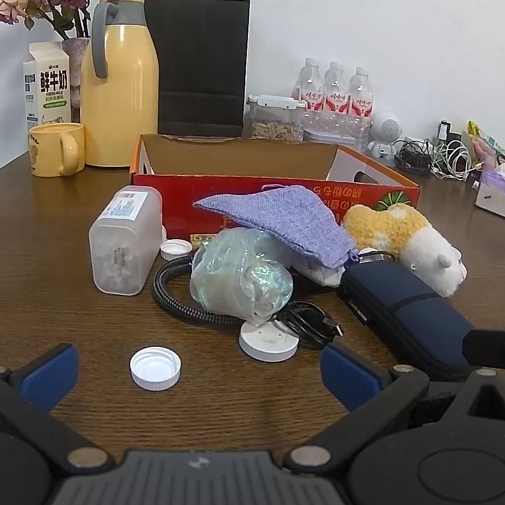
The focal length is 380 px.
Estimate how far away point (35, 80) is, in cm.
61.1
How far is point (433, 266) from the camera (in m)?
0.295
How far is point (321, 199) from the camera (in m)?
0.376
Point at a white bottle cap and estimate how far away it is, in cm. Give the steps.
Pixel: (155, 367)
Opposite edges: (129, 368), (181, 368)
Apparent size = 181 - 129 = 52 px
Real size ≈ 3.1 cm
Depth = focal length · real size / apparent size = 380 · 3.1 / 52 = 22.7 cm
